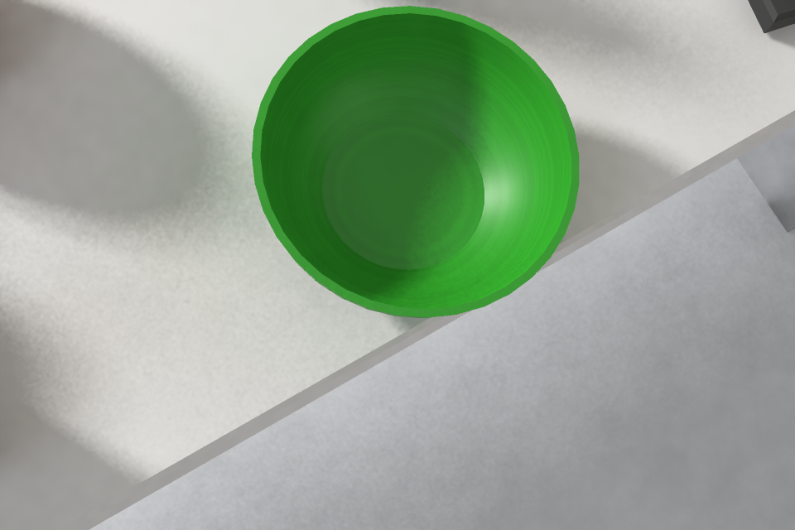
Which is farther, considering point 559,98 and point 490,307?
point 490,307

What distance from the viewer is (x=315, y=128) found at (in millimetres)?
501

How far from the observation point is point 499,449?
1164 millimetres

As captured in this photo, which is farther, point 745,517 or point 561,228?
point 745,517

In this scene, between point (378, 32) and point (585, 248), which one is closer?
point (378, 32)

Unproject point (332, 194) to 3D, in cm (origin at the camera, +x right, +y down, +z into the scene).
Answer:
(-2.5, -2.7, 50.2)

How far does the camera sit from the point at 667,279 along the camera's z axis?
1229 millimetres

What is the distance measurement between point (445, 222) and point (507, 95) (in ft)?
0.175

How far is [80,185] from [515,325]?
0.743m

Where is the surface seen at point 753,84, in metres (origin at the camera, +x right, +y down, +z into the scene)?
(0.146, -0.074, 0.544)

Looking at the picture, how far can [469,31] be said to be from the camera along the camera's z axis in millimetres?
490

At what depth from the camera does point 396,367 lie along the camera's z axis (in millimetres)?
1172

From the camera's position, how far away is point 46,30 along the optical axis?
20.07 inches

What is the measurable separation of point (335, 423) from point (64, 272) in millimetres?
683

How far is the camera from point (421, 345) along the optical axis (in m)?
1.180

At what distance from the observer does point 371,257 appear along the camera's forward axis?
1.631 feet

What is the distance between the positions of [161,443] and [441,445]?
27.67 inches

